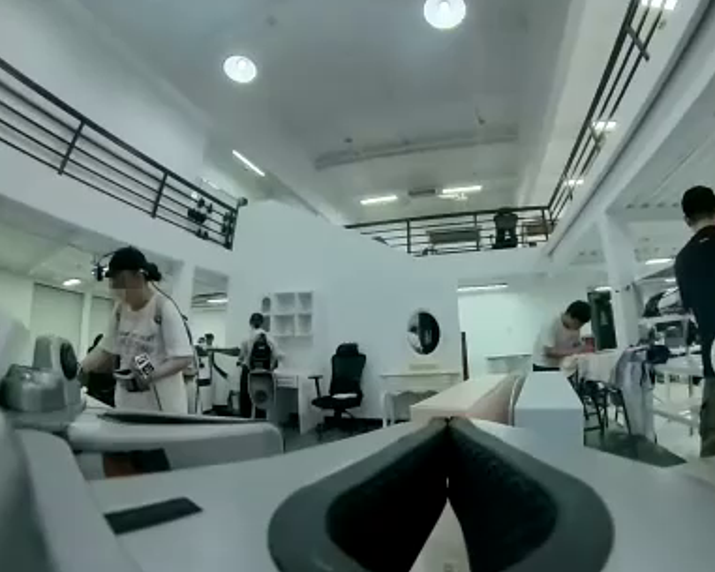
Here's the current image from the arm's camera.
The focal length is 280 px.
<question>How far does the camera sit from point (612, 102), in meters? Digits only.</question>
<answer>1.952</answer>
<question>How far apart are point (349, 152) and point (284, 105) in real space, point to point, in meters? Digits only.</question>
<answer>2.080</answer>
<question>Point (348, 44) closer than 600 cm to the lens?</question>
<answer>yep</answer>
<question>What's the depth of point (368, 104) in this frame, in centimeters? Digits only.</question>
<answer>544.1</answer>
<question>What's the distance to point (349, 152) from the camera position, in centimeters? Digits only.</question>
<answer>707.9</answer>
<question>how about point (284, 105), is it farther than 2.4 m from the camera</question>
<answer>yep</answer>
